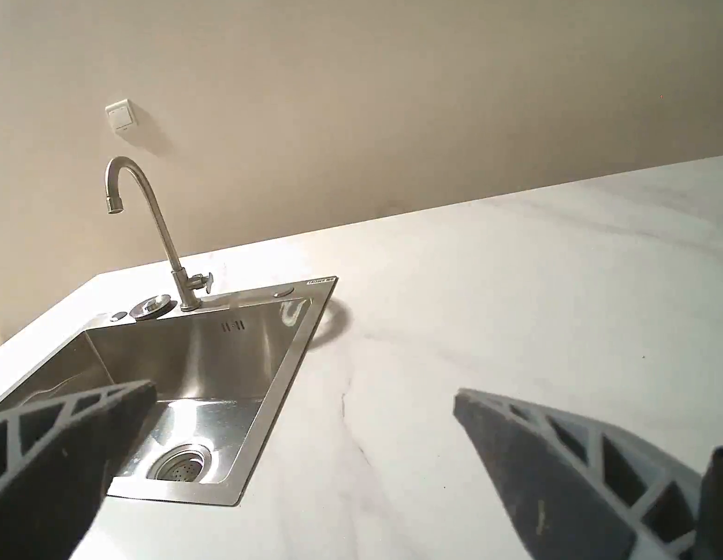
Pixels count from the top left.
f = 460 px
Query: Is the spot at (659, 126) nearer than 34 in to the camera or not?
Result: no
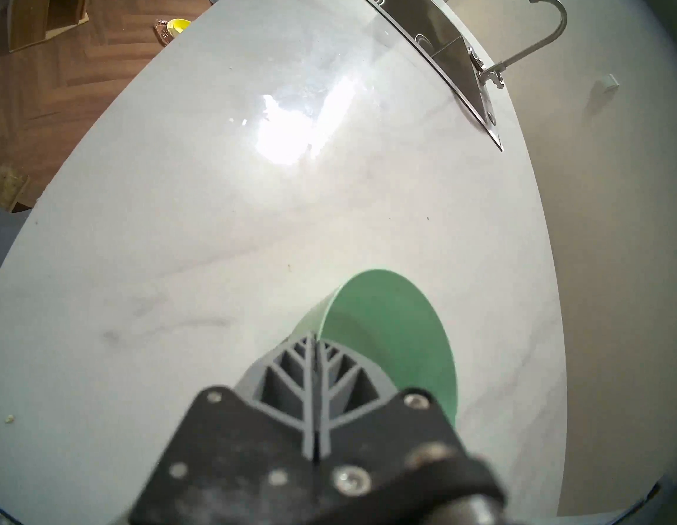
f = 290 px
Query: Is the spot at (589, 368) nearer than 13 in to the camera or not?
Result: no
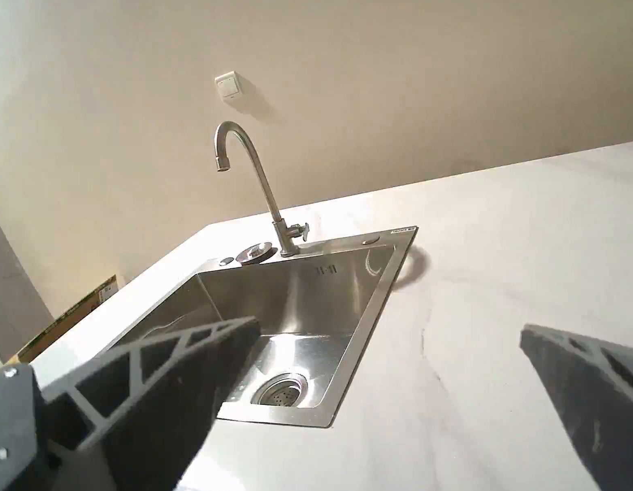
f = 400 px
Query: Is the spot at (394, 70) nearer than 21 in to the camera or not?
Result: no
